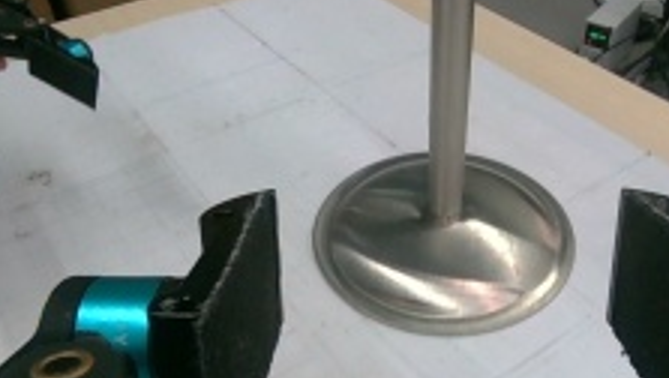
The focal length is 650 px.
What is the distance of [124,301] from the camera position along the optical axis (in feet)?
0.250

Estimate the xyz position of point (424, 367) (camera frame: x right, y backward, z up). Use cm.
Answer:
(4.3, -30.3, -8.4)

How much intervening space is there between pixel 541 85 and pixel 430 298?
0.850 ft

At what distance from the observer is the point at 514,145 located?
1.425 ft

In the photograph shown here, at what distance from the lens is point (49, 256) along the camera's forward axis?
380 mm

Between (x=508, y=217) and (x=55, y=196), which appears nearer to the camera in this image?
(x=508, y=217)

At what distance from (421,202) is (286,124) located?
13.3 centimetres

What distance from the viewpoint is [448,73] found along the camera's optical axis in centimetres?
30.2

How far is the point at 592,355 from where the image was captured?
300 millimetres

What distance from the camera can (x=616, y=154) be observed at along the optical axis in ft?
1.377

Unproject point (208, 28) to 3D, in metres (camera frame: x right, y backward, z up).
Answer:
(-0.110, -0.593, 0.142)

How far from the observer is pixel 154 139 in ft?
1.527

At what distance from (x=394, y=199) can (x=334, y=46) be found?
0.698ft

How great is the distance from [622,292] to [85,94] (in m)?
0.305

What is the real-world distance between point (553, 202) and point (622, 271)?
29.4 centimetres

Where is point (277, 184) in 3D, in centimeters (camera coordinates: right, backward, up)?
(-3.5, -41.8, 0.3)

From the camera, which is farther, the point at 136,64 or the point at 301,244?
the point at 136,64

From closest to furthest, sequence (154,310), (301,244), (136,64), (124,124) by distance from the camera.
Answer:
(154,310), (301,244), (124,124), (136,64)

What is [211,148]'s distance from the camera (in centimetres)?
45.3

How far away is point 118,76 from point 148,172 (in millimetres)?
136

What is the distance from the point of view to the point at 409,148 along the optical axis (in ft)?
1.440

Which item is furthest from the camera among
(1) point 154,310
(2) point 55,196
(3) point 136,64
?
(3) point 136,64

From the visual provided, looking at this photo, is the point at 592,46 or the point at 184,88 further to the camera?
the point at 592,46
